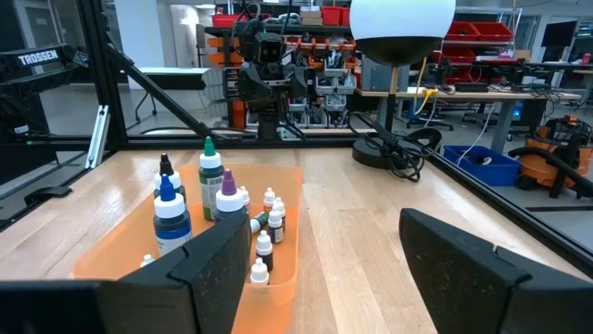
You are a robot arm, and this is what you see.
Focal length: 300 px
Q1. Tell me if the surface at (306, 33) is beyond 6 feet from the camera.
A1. yes

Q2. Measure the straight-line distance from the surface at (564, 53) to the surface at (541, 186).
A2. about 7.6 feet

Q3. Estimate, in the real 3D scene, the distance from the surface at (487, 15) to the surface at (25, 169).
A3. about 16.6 feet

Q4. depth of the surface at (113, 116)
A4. about 2.2 feet

